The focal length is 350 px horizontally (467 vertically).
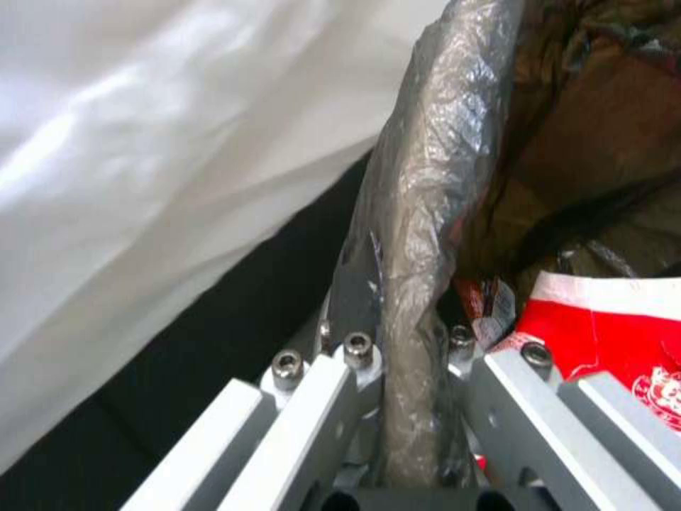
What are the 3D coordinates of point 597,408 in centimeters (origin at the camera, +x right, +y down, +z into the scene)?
(5.4, 2.3, 7.0)

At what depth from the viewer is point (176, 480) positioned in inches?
2.37

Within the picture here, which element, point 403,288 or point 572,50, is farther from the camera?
point 572,50

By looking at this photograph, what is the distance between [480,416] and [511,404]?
1.4cm

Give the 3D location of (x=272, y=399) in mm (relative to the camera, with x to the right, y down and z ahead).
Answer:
(-16, 25, 82)

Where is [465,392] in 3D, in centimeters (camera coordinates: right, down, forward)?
(3.4, 2.7, 9.2)

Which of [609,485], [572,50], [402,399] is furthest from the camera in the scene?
[572,50]

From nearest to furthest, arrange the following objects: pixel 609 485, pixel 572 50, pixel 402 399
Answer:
pixel 609 485 → pixel 402 399 → pixel 572 50

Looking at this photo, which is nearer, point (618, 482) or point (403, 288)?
point (618, 482)

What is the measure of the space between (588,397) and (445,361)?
0.03 metres

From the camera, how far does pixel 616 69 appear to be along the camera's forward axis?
0.16 meters

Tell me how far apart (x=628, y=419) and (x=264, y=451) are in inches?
2.80

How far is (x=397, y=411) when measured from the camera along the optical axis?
0.08m

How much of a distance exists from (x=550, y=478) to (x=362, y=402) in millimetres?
42

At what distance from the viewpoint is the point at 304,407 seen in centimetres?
7.1

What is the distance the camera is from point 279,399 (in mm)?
85

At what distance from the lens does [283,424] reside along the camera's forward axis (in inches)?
2.67

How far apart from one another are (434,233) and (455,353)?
0.03 meters

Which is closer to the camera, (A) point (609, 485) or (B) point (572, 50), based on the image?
(A) point (609, 485)

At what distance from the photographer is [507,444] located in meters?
0.07

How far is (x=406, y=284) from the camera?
0.09 meters

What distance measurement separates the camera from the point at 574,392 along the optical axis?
76mm

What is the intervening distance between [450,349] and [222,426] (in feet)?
0.20
